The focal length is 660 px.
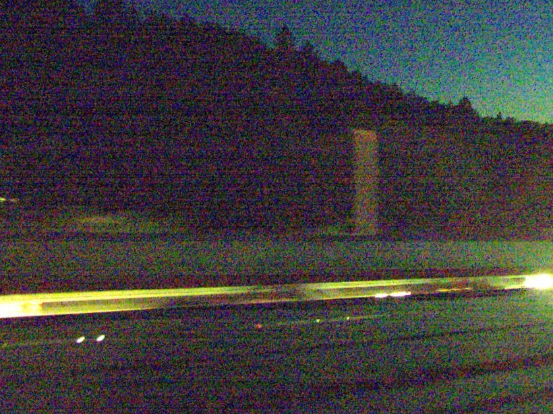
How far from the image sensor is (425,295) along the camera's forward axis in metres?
3.66

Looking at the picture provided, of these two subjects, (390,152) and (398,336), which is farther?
(390,152)

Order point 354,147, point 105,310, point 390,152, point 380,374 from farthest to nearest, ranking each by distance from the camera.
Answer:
1. point 390,152
2. point 354,147
3. point 380,374
4. point 105,310

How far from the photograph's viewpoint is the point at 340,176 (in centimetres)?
6608

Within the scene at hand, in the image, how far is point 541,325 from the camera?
405 cm

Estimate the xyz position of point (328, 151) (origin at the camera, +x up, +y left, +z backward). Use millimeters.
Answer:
(4937, -4679, -62993)

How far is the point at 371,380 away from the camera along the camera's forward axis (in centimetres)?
329

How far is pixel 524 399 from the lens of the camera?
405 centimetres

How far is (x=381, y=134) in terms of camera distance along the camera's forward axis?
191 feet

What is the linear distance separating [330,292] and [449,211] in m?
57.2

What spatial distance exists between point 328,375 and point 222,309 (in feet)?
2.09

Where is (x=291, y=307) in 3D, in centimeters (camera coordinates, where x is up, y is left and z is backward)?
(-43, -6, -297)

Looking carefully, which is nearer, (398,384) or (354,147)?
(398,384)

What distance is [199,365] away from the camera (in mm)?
2674

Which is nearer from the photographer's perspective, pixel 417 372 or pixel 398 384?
pixel 417 372

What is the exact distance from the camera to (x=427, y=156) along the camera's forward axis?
60.4 m

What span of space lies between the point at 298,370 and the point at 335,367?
0.22m

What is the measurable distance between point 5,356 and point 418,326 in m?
2.11

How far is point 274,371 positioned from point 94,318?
2.82 ft

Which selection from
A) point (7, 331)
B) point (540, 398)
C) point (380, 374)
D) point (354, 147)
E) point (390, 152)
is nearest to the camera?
point (7, 331)

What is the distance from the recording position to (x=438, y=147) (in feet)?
206

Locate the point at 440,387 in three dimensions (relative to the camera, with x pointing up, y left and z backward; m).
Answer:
(-0.90, -0.83, -3.53)

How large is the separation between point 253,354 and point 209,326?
264 mm
